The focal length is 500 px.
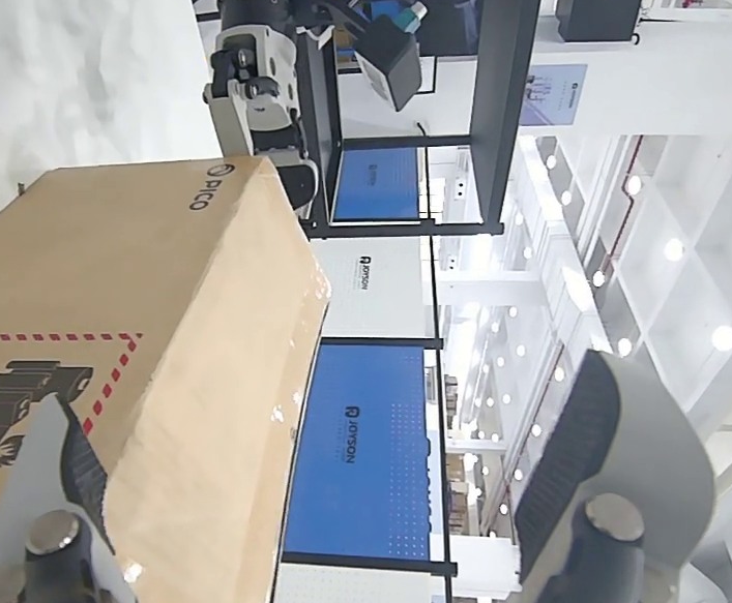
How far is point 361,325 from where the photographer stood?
328.6cm

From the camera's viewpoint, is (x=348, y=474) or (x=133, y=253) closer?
(x=133, y=253)

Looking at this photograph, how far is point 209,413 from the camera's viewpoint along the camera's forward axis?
21.3 centimetres

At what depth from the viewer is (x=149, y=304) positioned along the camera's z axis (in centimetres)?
21.5

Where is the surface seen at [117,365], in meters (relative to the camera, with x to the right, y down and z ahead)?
(-0.100, 0.028, 0.188)

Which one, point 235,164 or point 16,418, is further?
point 235,164

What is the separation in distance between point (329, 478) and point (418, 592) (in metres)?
0.716

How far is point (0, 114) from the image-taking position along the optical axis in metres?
0.315

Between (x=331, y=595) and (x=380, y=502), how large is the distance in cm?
49.9

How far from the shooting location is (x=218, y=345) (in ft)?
0.759

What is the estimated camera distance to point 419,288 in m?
3.509

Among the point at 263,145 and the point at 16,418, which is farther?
the point at 263,145

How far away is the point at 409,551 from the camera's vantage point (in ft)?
7.727

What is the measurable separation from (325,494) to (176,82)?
238.2 centimetres

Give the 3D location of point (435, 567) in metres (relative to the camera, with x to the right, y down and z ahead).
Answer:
(0.301, 1.307, 2.315)

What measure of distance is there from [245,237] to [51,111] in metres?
0.221

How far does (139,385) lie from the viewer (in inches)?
7.06
